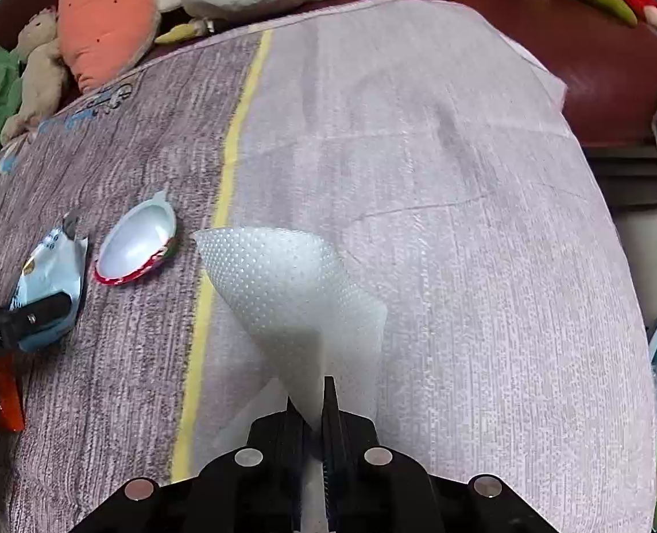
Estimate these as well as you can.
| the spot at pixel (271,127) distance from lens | 0.254 m |
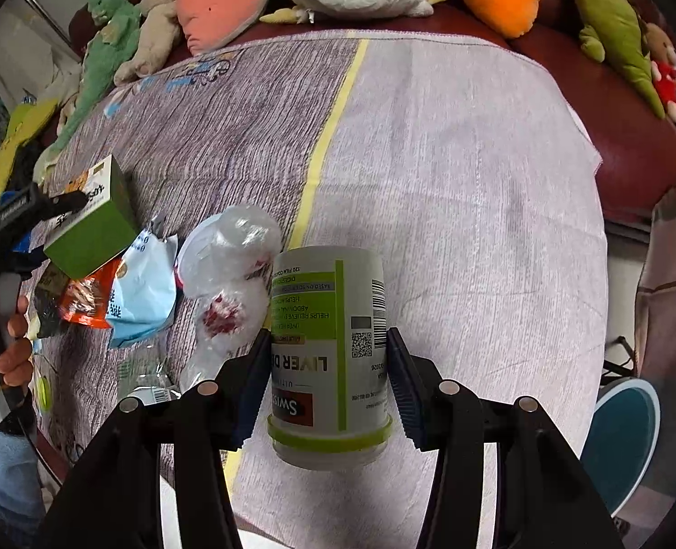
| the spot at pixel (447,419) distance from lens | 0.067 m |
